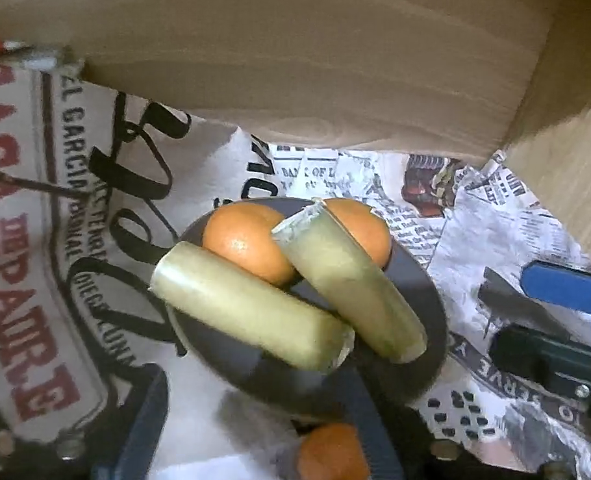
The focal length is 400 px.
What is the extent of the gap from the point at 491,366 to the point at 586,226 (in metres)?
0.243

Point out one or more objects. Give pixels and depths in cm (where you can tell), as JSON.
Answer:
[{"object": "wooden wall", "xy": [292, 66], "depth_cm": 33.6}, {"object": "printed cloth", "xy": [0, 254], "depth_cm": 19.0}, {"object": "dark round plate", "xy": [434, 330]}]

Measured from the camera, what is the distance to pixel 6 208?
7.39 inches

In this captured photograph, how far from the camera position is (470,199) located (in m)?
0.492

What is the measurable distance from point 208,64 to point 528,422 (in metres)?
0.375

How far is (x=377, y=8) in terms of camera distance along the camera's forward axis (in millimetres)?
320

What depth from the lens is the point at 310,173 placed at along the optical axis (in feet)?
1.324

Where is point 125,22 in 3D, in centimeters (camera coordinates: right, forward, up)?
(-12.6, 25.7, 17.2)

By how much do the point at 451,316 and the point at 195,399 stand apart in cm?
20.6

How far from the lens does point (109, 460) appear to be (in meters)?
0.066

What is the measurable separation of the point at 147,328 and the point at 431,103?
0.370 metres

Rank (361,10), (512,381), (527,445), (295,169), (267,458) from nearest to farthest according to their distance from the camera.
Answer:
(267,458) < (527,445) < (512,381) < (361,10) < (295,169)

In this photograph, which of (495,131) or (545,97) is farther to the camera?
(495,131)

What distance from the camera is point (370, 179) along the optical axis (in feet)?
1.417

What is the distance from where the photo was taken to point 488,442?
0.215m

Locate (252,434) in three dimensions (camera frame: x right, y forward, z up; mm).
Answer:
(-22, 194, -103)

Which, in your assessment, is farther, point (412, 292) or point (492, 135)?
point (492, 135)

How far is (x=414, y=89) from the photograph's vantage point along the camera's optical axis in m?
0.395
